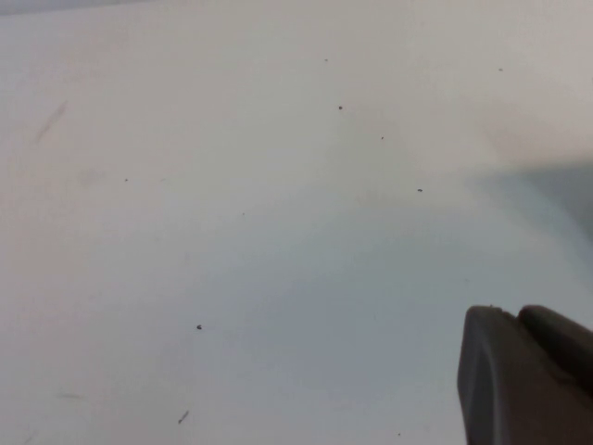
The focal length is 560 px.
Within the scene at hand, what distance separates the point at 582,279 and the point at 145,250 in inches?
9.96

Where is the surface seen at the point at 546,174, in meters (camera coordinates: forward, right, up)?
(0.359, 0.161, 0.035)

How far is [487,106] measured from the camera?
0.41 metres

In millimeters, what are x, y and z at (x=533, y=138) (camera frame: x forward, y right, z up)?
(382, 163, 62)

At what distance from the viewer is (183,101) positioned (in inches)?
17.74

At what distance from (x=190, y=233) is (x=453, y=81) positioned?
0.23 meters

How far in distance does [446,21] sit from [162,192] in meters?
0.29

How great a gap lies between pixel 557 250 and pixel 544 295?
0.03m

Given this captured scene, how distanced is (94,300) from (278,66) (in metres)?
0.25

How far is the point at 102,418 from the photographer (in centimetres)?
28.0

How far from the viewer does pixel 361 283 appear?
319 mm

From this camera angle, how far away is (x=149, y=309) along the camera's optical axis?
1.062ft

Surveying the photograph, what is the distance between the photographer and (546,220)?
33.4 cm

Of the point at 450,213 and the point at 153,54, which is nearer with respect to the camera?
the point at 450,213

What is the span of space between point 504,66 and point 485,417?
0.41m

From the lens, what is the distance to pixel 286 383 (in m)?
0.28

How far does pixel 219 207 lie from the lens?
37.2cm

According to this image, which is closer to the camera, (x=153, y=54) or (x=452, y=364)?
(x=452, y=364)

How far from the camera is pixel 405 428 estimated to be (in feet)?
0.85

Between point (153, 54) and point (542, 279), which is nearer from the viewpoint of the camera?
point (542, 279)

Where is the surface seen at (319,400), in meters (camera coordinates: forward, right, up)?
(0.272, 0.013, -0.083)
